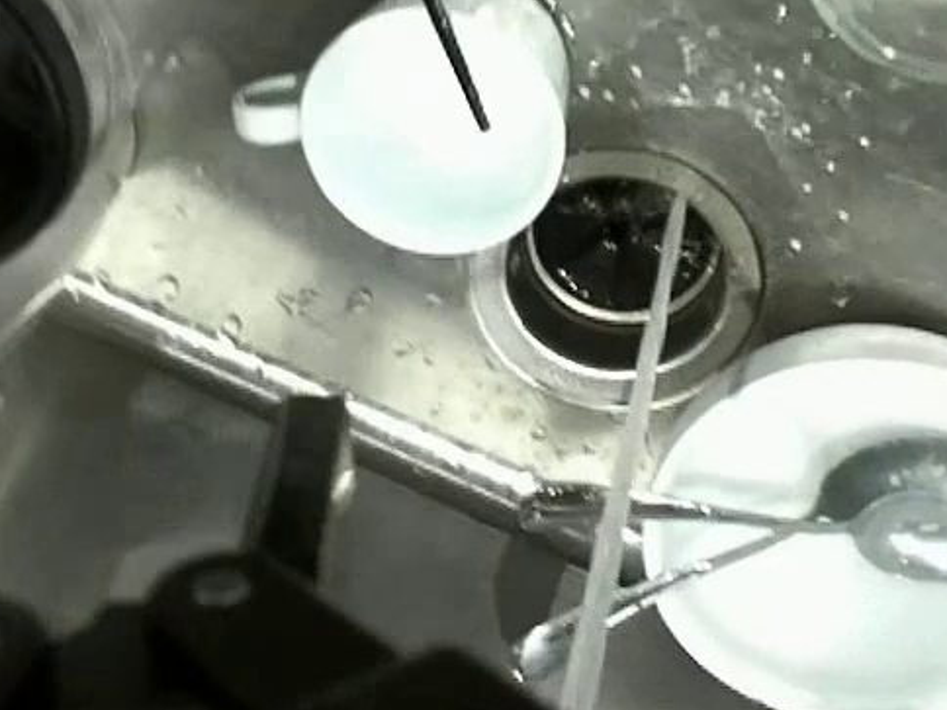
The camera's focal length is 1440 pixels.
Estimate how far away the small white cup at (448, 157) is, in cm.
48.0
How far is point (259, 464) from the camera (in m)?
0.612
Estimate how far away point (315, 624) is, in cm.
11.1
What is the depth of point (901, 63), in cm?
38.0
